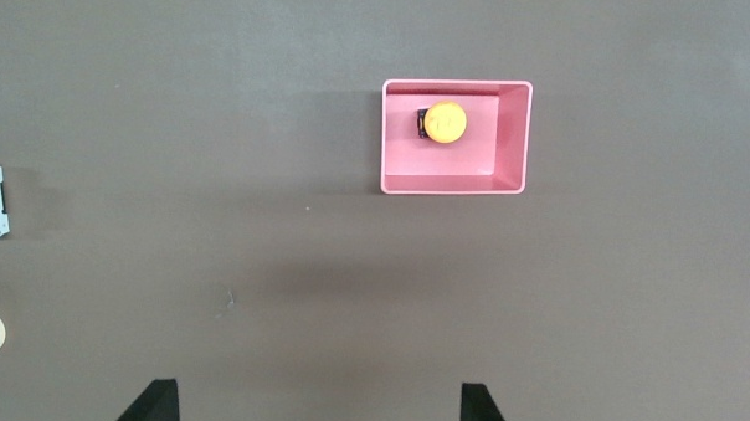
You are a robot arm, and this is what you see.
Shift needed to aim at the yellow button at [445, 118], excluding any forward motion? Use centimeters. Answer: 10 right, 12 up
What's the along-axis gap between the gripper tips and the yellow button at [445, 118]? Use centimeters. Digits only. Answer: 30
